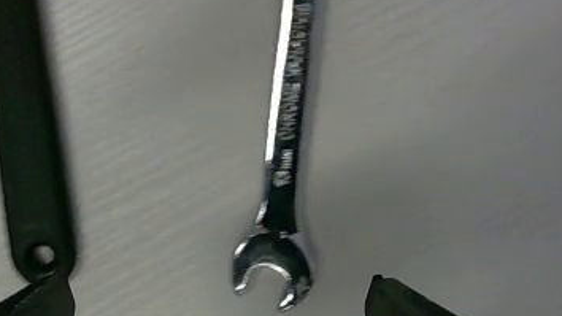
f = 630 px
Judging by the picture, is the silver wrench located at <289, 80> right of the gripper or left of it? right
Relative to the silver wrench located at <289, 80>, where is the black-handled wrench located at <18, 64> along the camera's left/right, up/down and forward/back axes? I need it in millimeters. Positive means right and down and forward. (-87, -6, +4)
